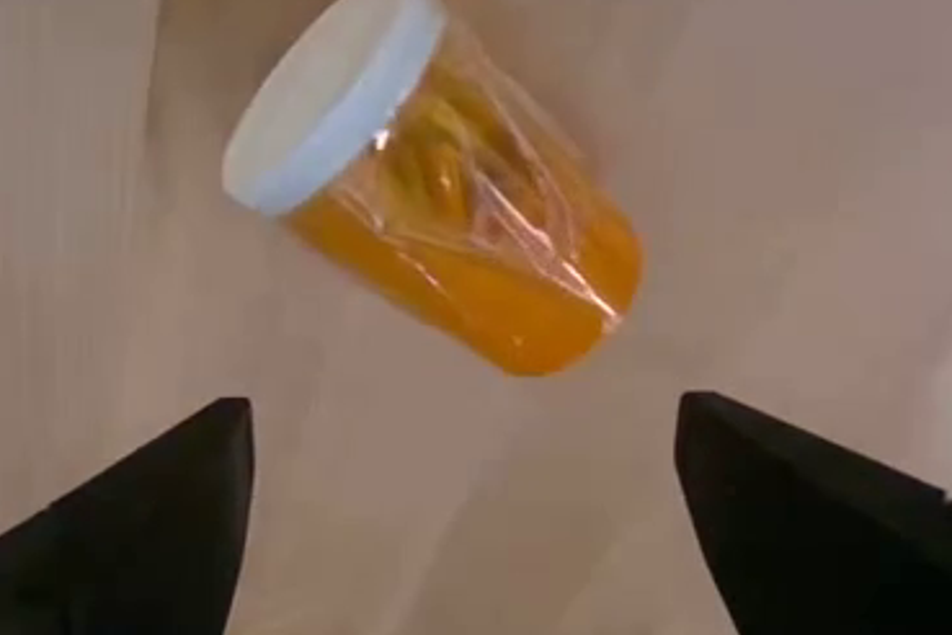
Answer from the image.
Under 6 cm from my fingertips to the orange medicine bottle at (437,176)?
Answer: Yes
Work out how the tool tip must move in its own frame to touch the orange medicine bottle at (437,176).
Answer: Left 0.2 cm, up 3.0 cm, forward 2.8 cm
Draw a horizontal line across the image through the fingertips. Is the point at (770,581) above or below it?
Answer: Below
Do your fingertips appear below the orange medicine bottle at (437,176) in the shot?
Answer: Yes
